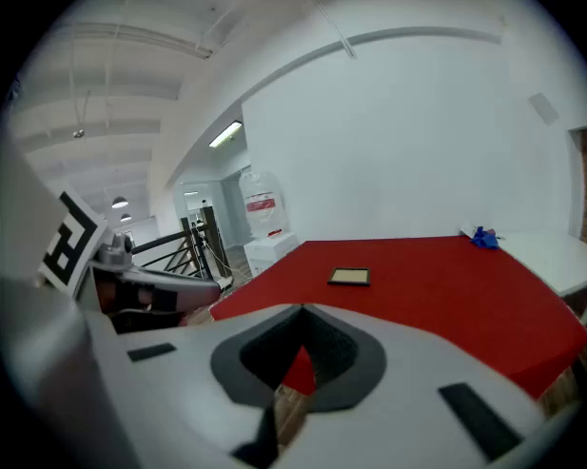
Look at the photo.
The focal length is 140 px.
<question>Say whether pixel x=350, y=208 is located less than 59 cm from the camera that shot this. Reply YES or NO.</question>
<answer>NO</answer>
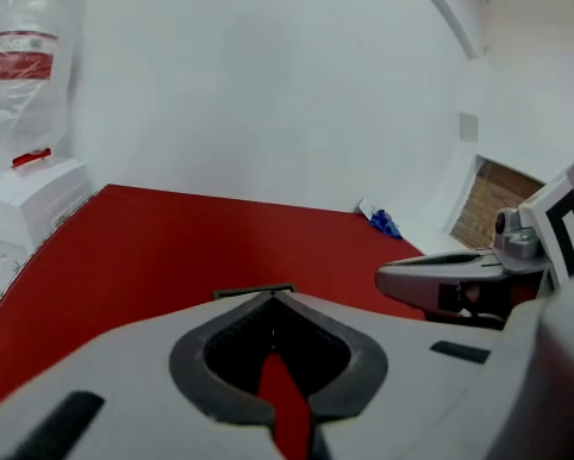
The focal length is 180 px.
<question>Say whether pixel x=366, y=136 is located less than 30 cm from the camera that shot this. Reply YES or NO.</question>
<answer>NO</answer>
